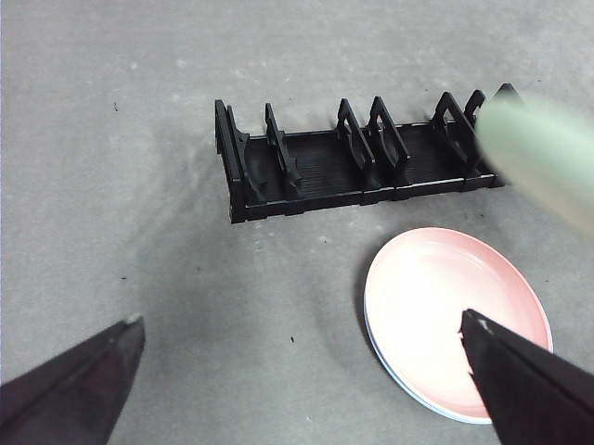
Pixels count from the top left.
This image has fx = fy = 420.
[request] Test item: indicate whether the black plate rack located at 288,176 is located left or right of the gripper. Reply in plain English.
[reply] For alignment with the black plate rack located at 288,176, the direction of travel is left.
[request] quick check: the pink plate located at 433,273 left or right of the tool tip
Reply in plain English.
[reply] From the hand's current position, the pink plate located at 433,273 is to the right.
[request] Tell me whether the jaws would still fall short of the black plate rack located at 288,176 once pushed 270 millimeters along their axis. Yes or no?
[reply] yes
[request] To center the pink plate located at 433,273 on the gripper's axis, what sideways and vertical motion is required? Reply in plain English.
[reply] The in-plane displacement from the gripper axis to the pink plate located at 433,273 amounts to 145 millimeters to the right and 148 millimeters down.
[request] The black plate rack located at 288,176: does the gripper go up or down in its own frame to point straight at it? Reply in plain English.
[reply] In the gripper's own frame, pointing straight at the black plate rack located at 288,176 requires the gripper to move down.
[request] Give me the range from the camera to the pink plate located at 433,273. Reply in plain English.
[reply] From the lens, the pink plate located at 433,273 is about 475 millimeters away.
